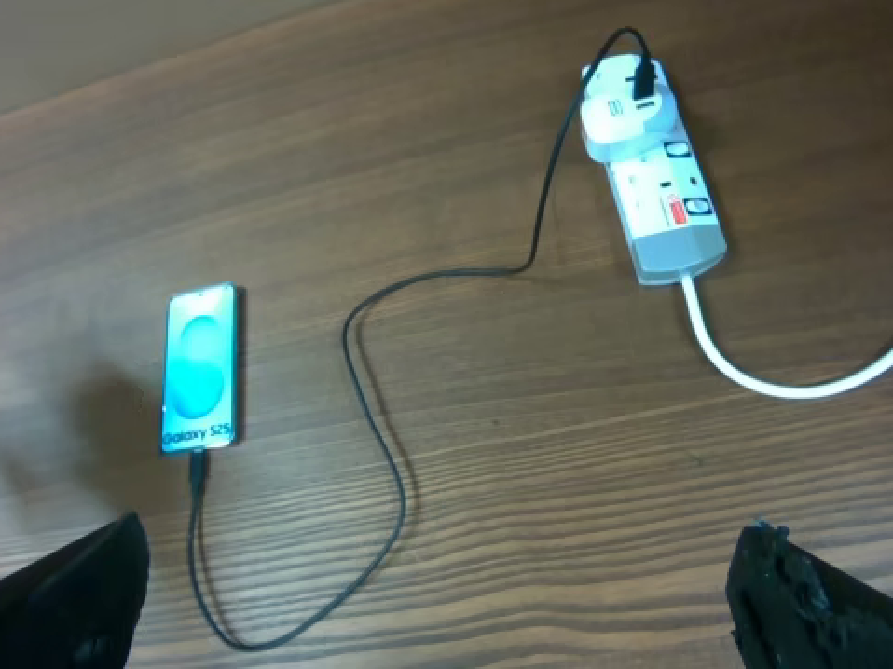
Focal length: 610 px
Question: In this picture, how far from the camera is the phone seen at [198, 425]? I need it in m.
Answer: About 0.501 meters.

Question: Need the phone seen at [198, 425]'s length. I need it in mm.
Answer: Roughly 144 millimeters.

